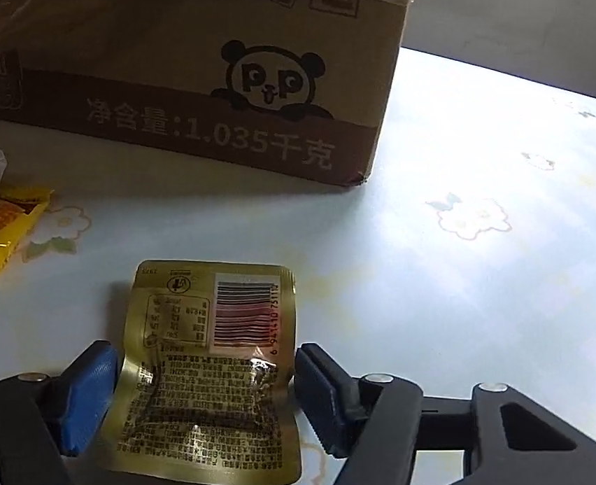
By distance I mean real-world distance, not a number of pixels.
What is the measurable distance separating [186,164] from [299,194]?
2.31 inches

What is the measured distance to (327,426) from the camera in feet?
0.343

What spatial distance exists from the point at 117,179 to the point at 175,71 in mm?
59

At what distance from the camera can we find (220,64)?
0.227 m

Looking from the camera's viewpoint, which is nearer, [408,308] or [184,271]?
[184,271]

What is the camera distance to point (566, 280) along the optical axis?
0.231 m

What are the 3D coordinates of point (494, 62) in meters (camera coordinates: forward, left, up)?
(1.513, -0.640, 0.553)

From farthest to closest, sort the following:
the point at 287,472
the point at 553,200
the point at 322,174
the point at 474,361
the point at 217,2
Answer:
the point at 553,200 > the point at 322,174 > the point at 217,2 > the point at 474,361 > the point at 287,472

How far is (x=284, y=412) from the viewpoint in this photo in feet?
0.440

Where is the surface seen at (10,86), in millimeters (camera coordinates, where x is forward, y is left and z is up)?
(250, 157, 88)

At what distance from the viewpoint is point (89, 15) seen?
0.703ft

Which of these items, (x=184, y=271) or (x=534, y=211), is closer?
(x=184, y=271)

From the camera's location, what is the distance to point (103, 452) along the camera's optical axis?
115 millimetres

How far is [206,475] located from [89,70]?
0.673 ft

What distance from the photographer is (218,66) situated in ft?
0.748

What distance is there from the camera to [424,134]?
31.8 centimetres

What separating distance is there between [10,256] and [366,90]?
0.547 feet

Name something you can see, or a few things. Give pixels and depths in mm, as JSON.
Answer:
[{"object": "gold packet", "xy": [210, 375], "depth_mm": 137}, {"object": "table", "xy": [520, 284], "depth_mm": 224}]
